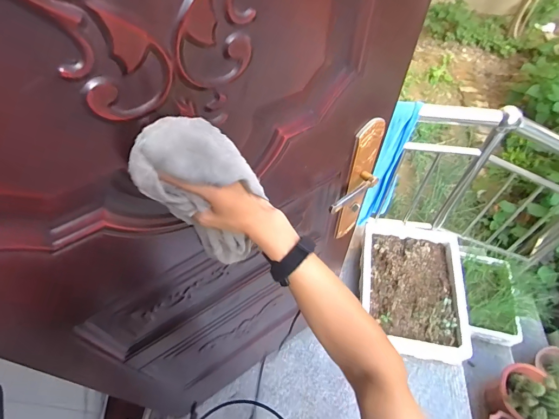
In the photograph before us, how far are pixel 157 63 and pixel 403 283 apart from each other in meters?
1.486

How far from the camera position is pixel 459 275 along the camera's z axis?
157.9 centimetres

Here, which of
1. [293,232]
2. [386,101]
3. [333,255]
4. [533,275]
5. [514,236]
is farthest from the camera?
[514,236]

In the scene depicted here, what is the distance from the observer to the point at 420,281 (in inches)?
62.09

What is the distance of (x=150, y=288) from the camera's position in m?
0.598

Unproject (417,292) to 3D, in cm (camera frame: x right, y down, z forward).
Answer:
(62.9, 37.7, 153.9)

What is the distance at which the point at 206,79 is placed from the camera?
0.364 meters

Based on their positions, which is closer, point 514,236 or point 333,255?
point 333,255

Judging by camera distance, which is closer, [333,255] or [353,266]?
[333,255]

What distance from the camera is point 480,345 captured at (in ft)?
5.620

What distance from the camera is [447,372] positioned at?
4.827 ft

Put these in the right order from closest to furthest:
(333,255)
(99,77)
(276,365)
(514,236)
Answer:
(99,77) < (333,255) < (276,365) < (514,236)

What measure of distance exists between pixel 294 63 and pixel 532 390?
1477 mm

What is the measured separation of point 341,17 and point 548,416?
5.231ft

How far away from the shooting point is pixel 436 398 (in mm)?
1435

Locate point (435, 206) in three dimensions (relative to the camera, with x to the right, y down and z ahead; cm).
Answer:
(106.7, -2.0, 230.4)

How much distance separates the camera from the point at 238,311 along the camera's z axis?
2.978ft

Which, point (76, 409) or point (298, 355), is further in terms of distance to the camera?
point (298, 355)

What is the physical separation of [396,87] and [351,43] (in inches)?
7.30

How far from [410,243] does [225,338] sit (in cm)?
107.8

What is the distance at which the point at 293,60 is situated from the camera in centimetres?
42.7

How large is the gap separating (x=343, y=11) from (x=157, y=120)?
0.859ft

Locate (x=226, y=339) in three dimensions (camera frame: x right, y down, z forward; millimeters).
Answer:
(-154, 380, 983)
